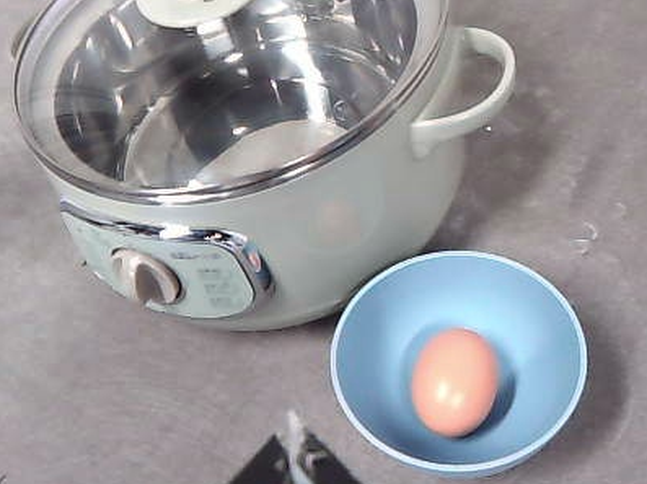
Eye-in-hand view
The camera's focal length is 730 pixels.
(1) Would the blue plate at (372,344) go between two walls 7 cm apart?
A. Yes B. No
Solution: B
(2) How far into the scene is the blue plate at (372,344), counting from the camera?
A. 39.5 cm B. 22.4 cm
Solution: A
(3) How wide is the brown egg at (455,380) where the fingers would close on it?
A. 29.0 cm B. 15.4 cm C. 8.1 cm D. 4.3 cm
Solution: D
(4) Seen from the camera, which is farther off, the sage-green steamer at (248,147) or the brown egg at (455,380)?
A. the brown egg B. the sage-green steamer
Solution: B
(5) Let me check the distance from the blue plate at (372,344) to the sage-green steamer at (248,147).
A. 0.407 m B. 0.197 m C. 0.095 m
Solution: B
